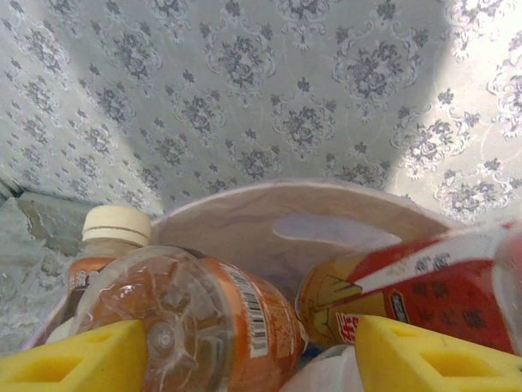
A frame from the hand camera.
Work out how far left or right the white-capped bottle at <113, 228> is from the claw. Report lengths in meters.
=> Left 0.063 m.
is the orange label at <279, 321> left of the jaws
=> No.
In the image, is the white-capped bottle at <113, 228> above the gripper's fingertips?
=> Yes.
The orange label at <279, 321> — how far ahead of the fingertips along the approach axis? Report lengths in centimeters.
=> 2.7 cm.
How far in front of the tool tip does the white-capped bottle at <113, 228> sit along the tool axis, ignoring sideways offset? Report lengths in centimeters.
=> 6.6 cm.
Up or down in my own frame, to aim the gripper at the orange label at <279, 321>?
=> Down.
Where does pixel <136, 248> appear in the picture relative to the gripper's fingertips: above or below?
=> Above.
